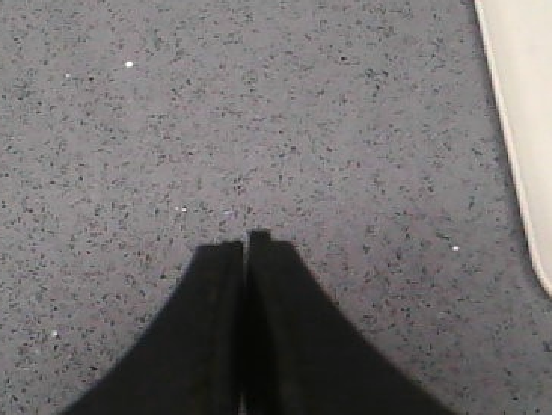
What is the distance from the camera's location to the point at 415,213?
0.379m

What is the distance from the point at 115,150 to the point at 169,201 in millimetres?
44

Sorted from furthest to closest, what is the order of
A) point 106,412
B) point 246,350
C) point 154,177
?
point 154,177, point 246,350, point 106,412

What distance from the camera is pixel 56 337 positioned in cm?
36.4

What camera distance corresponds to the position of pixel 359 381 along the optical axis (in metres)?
0.081

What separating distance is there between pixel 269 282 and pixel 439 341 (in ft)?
0.875

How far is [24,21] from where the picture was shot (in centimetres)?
42.9

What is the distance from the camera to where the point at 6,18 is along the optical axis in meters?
0.430

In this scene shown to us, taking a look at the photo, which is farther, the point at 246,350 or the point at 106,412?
the point at 246,350

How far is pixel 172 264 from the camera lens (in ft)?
1.229

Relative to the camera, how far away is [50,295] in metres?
0.372

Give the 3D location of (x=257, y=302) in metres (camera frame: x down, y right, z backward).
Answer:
(0.013, -0.003, -0.108)

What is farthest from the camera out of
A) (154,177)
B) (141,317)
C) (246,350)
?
(154,177)

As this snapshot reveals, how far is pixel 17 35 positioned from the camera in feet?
1.397

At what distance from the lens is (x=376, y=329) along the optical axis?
14.21 inches

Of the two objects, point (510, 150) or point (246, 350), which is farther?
point (510, 150)

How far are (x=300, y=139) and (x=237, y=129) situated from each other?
0.035 m

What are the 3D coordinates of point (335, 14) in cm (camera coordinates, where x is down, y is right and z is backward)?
(-11.2, 3.5, -42.2)

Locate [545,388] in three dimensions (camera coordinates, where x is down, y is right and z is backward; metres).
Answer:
(0.079, 0.119, -0.350)

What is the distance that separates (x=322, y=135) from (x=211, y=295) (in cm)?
29.9

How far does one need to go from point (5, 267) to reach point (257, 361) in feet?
0.996
